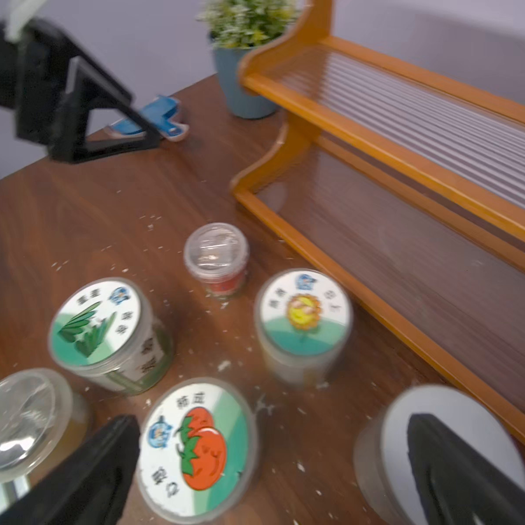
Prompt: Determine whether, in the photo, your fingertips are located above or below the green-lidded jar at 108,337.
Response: below

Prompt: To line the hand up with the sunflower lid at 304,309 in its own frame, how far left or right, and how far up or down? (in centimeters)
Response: right: 3.8, down: 6.3

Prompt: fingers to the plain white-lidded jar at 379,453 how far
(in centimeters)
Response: 14.1

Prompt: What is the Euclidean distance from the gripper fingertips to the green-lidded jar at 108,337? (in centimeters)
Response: 21.4

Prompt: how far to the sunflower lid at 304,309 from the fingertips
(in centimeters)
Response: 17.3

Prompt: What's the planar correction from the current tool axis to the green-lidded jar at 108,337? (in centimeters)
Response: left: 13.6, down: 8.3

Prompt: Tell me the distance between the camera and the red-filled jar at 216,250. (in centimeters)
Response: 33.9

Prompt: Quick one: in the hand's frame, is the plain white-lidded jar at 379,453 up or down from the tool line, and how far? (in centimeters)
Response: down: 10.2

